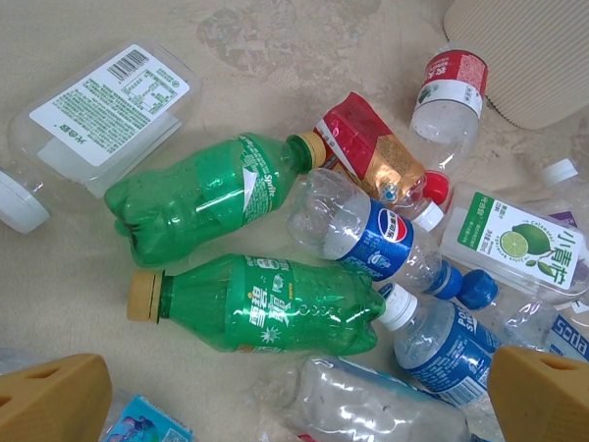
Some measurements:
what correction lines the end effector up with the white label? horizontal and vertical Left 5.0 in; up 1.2 in.
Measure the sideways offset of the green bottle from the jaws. Left 0.6 in.
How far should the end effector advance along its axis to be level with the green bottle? 4.3 in.
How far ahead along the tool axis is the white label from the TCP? 7.3 in.
